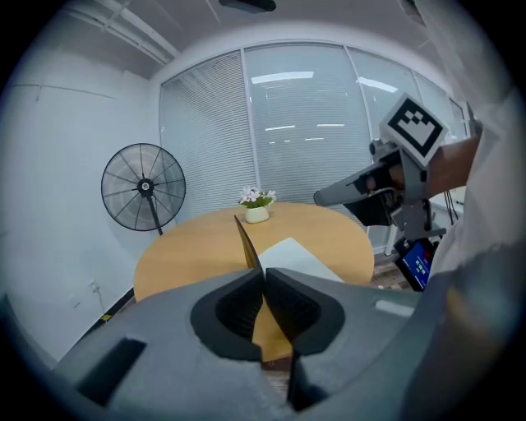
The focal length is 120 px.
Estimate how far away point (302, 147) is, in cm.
98.9
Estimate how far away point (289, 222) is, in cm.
59.0
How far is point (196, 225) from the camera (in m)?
0.667
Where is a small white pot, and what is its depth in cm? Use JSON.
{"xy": [255, 215], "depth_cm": 62.0}
